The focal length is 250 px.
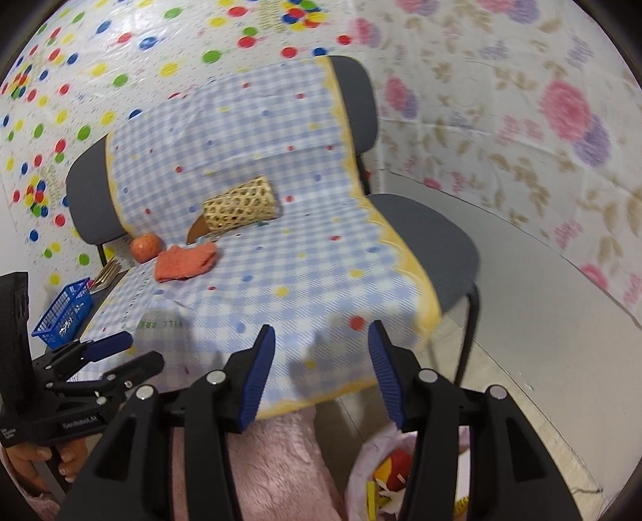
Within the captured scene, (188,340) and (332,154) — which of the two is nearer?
(188,340)

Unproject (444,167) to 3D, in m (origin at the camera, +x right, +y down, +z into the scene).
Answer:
(0.324, -0.269, 0.545)

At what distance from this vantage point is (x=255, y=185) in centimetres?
44.0

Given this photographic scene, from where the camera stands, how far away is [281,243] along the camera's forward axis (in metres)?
0.39

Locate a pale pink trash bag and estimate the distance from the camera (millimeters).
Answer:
(373,453), 274 millimeters

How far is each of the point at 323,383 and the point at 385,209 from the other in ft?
1.01

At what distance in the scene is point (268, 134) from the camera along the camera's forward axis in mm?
454

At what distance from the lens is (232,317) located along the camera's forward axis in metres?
0.26

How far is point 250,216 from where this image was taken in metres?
0.45

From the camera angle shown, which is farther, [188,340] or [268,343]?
[188,340]

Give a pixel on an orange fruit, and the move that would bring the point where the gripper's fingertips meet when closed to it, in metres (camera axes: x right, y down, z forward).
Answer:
(147, 247), offset (-0.400, -0.091, 0.337)

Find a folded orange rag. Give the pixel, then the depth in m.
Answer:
(187, 261), 0.342 m

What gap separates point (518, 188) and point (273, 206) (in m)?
0.50

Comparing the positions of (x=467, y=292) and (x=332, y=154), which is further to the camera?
(x=332, y=154)

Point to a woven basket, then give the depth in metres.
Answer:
[239,206], 0.433 metres

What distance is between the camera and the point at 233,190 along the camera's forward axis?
1.433 ft

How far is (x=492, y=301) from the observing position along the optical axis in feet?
1.78

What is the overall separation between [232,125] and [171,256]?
0.30 metres

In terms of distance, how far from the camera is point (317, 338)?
23.8 cm

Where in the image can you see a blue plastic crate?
(64, 313)

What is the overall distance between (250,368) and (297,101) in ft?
1.74

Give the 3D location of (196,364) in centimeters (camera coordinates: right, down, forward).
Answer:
(-14.6, 11.0, 25.0)
